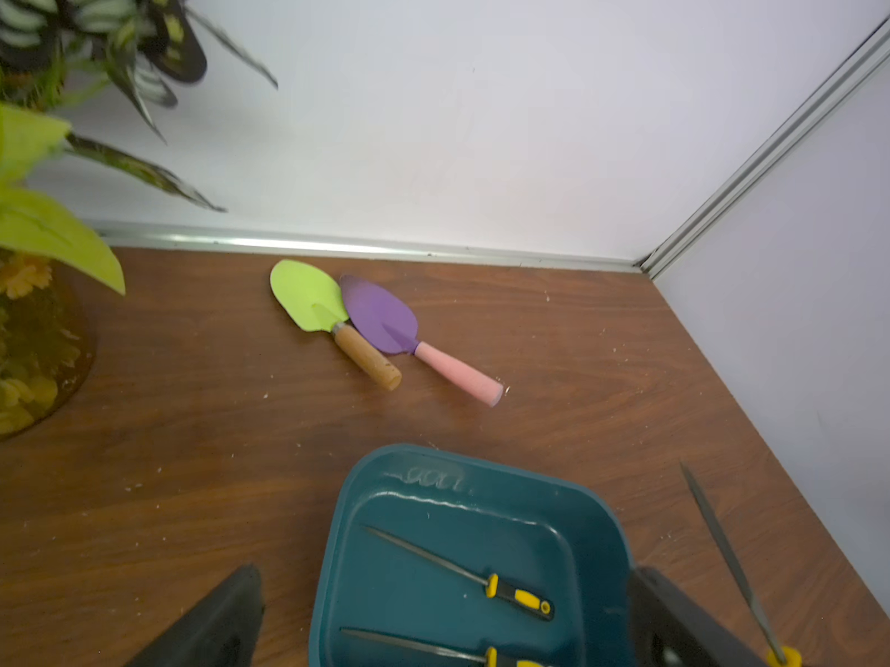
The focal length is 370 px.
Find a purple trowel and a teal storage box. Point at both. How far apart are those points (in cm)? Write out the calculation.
Purple trowel: pixel (385, 320), depth ≈ 42.3 cm
Teal storage box: pixel (511, 522), depth ≈ 35.2 cm
Gap in the image plane ≈ 22.4 cm
Depth gap = 42.3 - 35.2 = 7.1 cm
Total distance = sqrt(gap in the image plane^2 + depth gap^2) = sqrt(22.4^2 + 7.1^2) = 23.5 cm
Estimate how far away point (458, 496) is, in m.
0.34
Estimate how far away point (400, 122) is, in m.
0.39
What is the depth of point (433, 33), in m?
0.33
